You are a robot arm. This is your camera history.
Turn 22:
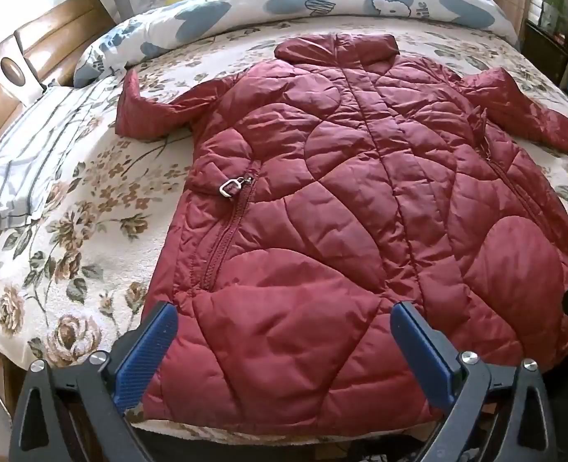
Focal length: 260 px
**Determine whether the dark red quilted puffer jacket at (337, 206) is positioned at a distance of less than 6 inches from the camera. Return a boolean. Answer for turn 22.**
False

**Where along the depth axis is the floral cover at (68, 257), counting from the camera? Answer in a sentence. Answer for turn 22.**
It's 13 inches away.

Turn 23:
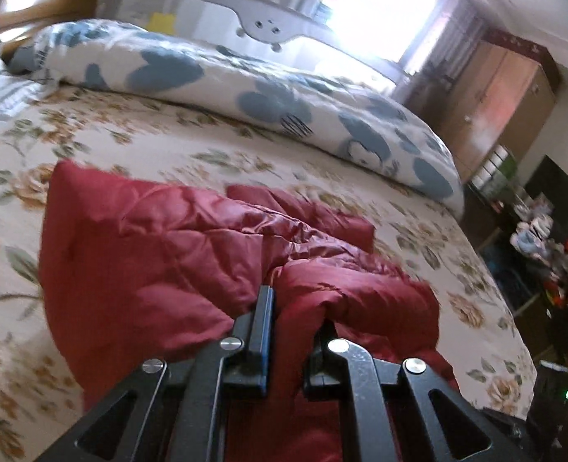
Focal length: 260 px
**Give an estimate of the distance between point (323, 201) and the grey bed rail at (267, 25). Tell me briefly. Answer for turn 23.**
Best guess: 45 inches.

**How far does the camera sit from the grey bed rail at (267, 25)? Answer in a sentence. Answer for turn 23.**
The camera is 40 inches from the grey bed rail at (267, 25).

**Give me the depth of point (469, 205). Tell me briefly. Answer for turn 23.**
Estimated at 66 inches.

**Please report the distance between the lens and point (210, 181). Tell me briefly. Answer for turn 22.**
Close to 11 inches.

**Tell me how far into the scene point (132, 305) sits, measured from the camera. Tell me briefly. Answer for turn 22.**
10 inches or so.

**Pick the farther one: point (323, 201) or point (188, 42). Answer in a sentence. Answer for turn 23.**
It's point (188, 42).

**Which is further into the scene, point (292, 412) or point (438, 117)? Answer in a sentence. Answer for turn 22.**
Point (438, 117) sits farther back.

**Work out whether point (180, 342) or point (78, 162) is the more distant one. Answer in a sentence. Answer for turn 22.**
Point (78, 162) is deeper.

